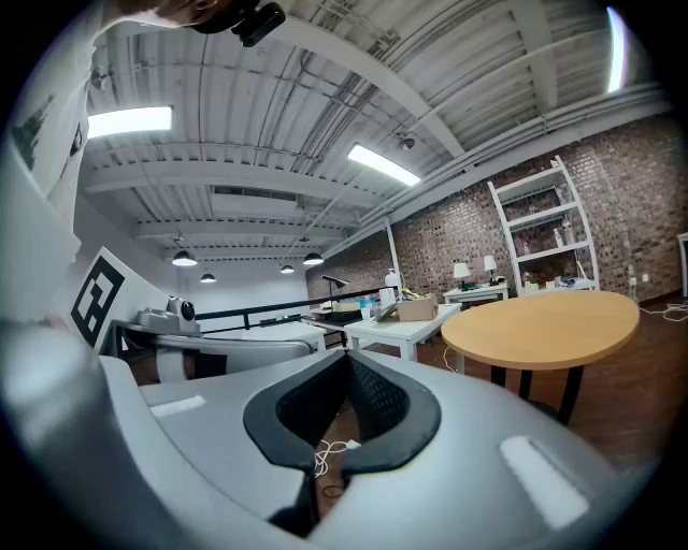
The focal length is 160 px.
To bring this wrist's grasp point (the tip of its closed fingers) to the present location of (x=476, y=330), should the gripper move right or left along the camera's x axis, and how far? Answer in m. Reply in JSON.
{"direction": "right", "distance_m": 0.601}

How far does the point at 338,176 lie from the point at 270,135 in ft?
4.246

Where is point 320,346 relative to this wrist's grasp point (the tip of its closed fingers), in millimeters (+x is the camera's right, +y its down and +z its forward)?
(-175, 495, 1015)

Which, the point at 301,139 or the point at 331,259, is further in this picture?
the point at 331,259

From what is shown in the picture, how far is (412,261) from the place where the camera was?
3.154 meters

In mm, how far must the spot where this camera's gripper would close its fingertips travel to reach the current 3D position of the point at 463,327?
864

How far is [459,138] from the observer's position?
172.5 cm

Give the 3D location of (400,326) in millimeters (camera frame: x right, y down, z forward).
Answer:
(326, 324, 916)

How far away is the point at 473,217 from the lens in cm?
211.9

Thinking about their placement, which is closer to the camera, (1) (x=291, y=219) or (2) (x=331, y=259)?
(1) (x=291, y=219)

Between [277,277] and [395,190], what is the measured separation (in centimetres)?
486.6

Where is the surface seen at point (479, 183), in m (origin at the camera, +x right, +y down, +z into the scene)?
(2.110, -1.396, 1.933)

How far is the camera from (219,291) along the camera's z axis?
471.3cm

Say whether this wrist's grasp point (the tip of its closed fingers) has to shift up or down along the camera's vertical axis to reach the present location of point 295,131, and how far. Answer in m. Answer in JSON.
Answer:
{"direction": "up", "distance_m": 1.756}

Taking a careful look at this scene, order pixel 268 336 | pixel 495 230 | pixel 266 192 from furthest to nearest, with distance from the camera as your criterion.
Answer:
1. pixel 266 192
2. pixel 495 230
3. pixel 268 336

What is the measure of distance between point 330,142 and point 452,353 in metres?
3.112

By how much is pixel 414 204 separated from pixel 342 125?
205.8cm

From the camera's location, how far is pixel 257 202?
2330mm

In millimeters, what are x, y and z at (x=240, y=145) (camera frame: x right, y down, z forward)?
(-1310, -1572, 1504)

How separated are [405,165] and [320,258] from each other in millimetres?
2764

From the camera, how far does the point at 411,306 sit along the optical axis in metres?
0.965

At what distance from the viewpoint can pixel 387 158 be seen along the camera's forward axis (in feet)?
5.136

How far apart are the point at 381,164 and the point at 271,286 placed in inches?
210.29

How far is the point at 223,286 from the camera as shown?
15.742 feet

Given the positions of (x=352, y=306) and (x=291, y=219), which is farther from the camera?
(x=291, y=219)

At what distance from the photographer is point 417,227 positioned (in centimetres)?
299.1

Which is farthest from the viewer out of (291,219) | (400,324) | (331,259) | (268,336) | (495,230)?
(331,259)
